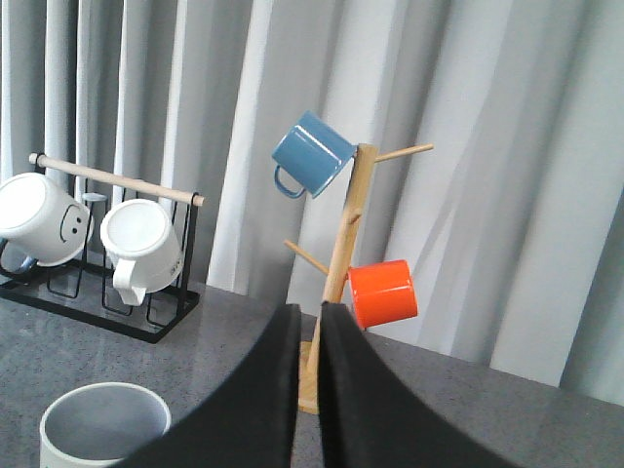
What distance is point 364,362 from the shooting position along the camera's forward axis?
0.085 m

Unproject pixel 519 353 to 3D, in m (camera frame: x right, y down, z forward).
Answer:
(0.297, 0.184, 0.683)

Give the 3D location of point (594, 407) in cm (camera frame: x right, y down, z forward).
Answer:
(38.5, 24.8, 65.2)

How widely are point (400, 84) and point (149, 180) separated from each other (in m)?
0.424

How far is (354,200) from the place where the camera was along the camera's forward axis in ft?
1.673

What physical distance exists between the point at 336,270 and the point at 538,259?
0.289 meters

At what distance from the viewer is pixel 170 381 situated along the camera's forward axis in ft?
1.764

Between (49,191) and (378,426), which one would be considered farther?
(49,191)

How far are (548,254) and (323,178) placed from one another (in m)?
0.343

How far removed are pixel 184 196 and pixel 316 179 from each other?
201mm

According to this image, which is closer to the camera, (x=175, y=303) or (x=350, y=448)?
(x=350, y=448)

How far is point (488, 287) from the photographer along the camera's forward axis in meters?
0.688

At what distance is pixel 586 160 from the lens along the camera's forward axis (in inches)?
23.45

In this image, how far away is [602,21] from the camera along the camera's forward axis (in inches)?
22.38

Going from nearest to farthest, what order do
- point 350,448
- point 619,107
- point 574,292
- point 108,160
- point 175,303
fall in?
point 350,448, point 619,107, point 574,292, point 175,303, point 108,160

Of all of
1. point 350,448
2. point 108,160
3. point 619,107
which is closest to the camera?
point 350,448

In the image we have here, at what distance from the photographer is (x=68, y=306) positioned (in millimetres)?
637

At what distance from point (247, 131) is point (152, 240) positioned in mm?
230

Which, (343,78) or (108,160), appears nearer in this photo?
(343,78)

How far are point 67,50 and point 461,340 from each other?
742mm

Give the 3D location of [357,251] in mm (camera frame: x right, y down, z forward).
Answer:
(73, 42, 716)

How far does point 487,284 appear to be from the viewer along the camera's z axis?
0.685 m

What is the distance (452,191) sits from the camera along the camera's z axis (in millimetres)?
640
